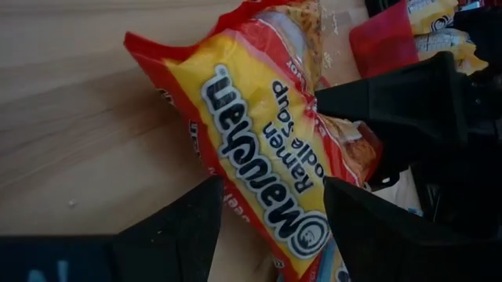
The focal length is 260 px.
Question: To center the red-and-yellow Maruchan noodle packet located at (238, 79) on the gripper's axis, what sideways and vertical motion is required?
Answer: Left: 1.6 cm, up: 4.5 cm

